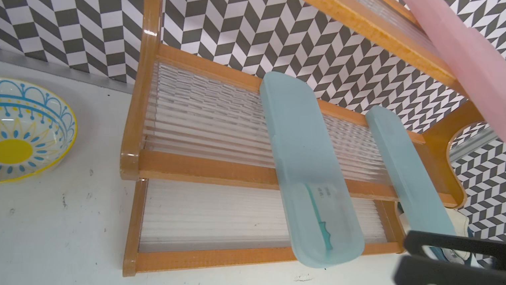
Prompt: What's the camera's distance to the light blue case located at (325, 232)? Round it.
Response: Roughly 20 cm

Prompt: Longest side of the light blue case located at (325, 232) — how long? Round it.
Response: Roughly 21 cm

